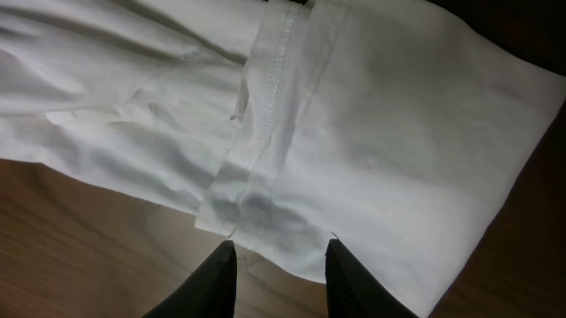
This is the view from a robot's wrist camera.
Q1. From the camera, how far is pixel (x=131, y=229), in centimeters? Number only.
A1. 23.6

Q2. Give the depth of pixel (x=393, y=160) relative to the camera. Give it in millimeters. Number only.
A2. 206

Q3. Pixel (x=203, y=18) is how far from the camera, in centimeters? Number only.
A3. 19.7

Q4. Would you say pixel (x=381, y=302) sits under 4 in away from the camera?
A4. Yes

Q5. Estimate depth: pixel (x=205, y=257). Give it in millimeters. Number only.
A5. 236

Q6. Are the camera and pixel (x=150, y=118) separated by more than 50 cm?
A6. No

